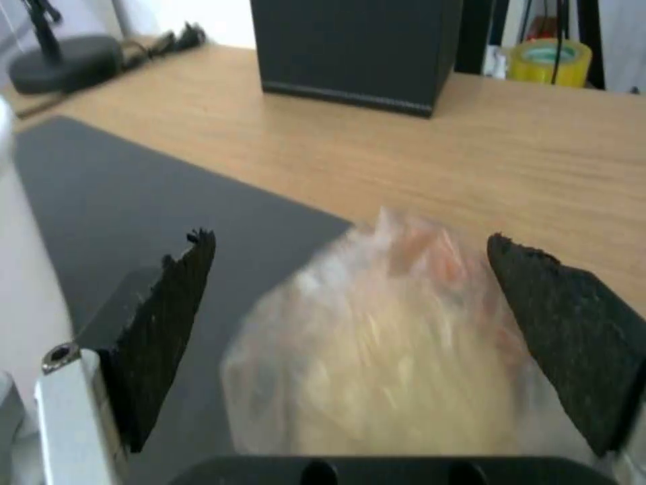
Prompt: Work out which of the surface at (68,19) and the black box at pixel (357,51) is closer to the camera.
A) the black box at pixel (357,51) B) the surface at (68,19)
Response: A

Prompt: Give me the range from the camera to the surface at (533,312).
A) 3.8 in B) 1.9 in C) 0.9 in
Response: A

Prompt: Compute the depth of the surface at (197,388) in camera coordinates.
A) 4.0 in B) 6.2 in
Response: B

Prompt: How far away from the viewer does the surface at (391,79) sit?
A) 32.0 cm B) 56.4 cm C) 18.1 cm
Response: A

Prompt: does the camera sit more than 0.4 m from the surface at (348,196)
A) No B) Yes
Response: A

